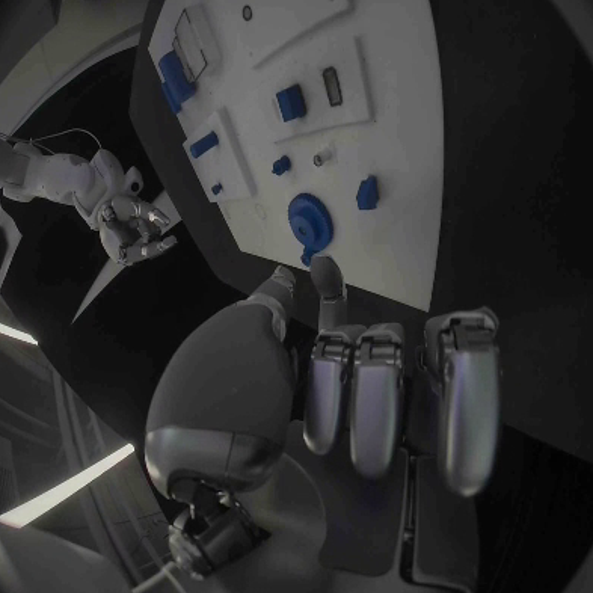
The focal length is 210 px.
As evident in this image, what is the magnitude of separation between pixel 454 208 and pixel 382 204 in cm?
6.4

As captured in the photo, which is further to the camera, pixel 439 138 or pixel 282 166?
pixel 282 166

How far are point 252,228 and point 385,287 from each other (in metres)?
0.236

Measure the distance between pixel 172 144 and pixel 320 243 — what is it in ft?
1.281

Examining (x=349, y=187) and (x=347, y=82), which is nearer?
(x=347, y=82)

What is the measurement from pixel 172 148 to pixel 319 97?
1.324ft

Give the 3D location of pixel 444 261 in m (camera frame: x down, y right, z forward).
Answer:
(-0.027, 0.138, 0.161)

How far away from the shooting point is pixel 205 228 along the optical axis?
51.4 centimetres

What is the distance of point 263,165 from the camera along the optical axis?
23.6cm

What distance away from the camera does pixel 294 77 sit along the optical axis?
133 millimetres

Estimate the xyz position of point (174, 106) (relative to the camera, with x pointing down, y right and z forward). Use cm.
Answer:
(-24.4, -19.5, 24.0)

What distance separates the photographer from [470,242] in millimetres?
133

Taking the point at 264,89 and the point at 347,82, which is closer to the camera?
the point at 347,82

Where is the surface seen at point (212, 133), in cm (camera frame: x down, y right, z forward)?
(-17.4, -11.3, 22.7)

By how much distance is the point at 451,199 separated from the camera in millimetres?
127

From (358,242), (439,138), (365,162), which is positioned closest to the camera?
(439,138)

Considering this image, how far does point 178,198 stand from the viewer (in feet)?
1.716

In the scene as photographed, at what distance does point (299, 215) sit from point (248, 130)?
0.350ft

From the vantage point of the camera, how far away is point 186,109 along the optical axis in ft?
0.822

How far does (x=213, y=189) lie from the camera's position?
0.295 metres

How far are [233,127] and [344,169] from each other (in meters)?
0.156

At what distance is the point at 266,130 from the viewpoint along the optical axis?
0.197 m

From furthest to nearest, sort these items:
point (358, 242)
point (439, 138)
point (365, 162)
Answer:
point (358, 242)
point (365, 162)
point (439, 138)
